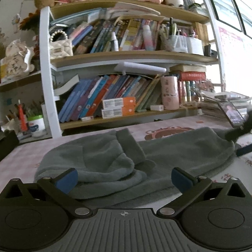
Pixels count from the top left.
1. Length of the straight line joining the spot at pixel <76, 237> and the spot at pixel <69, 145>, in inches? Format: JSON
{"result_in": 9.9}
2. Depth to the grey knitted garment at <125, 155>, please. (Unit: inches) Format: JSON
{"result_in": 8.7}
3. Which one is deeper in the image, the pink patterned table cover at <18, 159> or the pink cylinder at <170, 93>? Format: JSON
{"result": "pink cylinder"}
